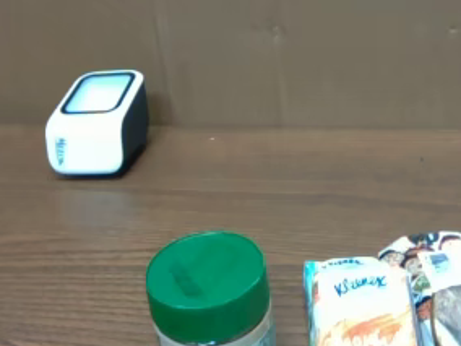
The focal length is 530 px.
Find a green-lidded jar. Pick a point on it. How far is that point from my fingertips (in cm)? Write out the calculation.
Where the fingertips would meet: at (244, 340), depth: about 9.5 cm
Green-lidded jar: at (208, 293), depth: about 26.3 cm
Ahead = object depth - fingertip depth = 26.3 - 9.5 = 16.8 cm
Right of the fingertips: about -1.8 cm
Down from the fingertips: about 3.8 cm
Straight-line distance = sqrt(ahead^2 + right^2 + down^2) = sqrt(16.8^2 + (-1.8)^2 + 3.8^2) = 17.3 cm
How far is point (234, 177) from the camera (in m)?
0.545
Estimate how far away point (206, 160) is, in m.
0.593
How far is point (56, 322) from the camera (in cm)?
37.7
